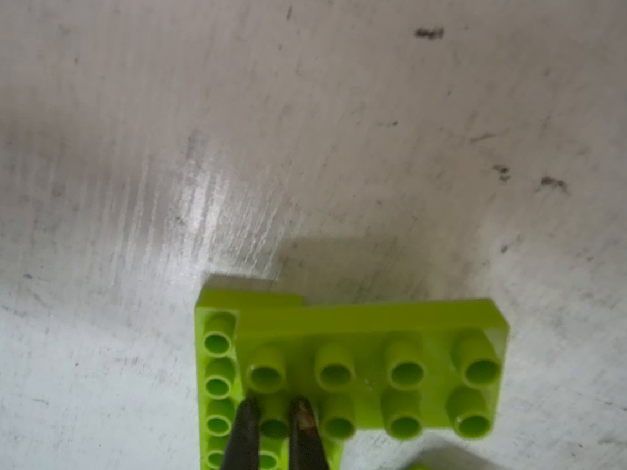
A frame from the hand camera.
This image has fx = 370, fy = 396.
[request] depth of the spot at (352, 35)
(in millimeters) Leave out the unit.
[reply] 90
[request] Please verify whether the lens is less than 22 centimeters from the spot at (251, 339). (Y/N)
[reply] Y
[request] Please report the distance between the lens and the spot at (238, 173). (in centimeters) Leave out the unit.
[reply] 10.2
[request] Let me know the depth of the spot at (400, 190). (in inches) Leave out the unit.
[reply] 4.3
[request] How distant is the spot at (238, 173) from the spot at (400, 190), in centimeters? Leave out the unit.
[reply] 4.6
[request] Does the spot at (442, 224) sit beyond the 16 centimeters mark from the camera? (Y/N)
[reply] N
